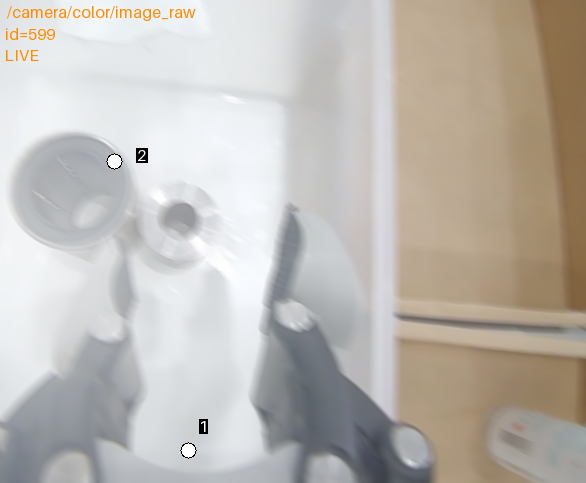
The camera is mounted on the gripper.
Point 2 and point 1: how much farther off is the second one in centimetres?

5.7 cm.

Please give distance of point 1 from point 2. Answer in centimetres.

16.8 cm.

